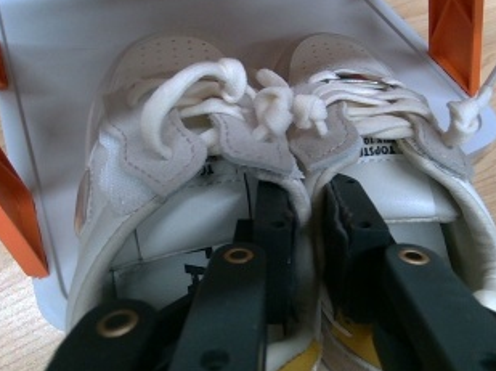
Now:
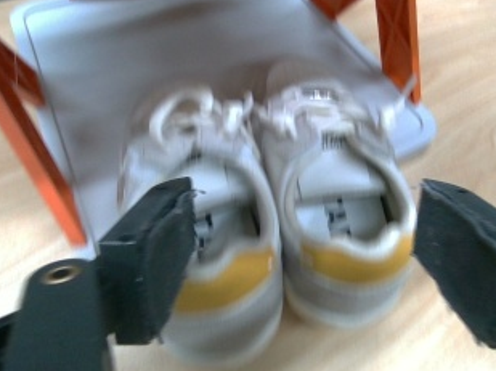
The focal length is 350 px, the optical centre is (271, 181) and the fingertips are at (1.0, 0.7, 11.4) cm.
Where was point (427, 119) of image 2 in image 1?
[487, 116]
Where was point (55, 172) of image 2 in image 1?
[10, 177]
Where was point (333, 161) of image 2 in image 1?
[379, 172]
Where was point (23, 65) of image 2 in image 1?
out of view
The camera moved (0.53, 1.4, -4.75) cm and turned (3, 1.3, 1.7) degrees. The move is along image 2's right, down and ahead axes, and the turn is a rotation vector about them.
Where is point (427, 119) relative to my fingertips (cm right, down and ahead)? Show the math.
In image 1: (487, 116)
Lens distortion: small
Corrected for the turn = (487, 116) rotated by (-3, -1.3, -1.7) degrees = (473, 129)
Disparity in x = 473 - 427 = 46 px
Pixels from centre = 473 - 271 = 202 px
Depth = (focal length * move right - pixels from centre * move ahead) / disparity = (350 * 0.53 - 202 * (-4.75)) / 46 = (185.5 - (-959.5)) / 46 = 1145 / 46 = 24.9 cm
Right of the camera = (x - centre x) * depth / focal length = (427 - 271) * 24.9 / 350 = 11.1 cm
Down from the camera = (y - centre y) * depth / focal length = (119 - 181) * 24.9 / 350 = -4.4 cm
From the fingertips = (right, down, depth) - fingertips = (11.1, -4.4, 24.9) - (1.0, 0.7, 11.4) = (10.1, -5.1, 13.5) cm
Between the fingers? no
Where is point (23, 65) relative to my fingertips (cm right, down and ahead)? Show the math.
In image 1: out of view, so can't triangulate
Depth: about 21.4 cm
Right of the camera: about -15.4 cm
Down from the camera: about -7.2 cm
From the fingertips = (right, down, depth) - fingertips = (-15.4, -7.2, 21.4) - (1.0, 0.7, 11.4) = (-16.4, -7.9, 10.0) cm
Between the fingers? no
